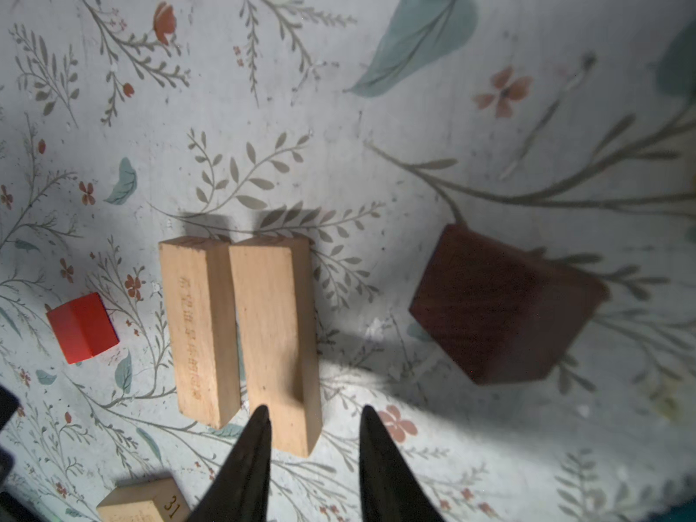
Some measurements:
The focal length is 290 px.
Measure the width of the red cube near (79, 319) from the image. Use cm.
3.0 centimeters.
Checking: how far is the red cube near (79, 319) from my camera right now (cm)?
15.3 centimeters.
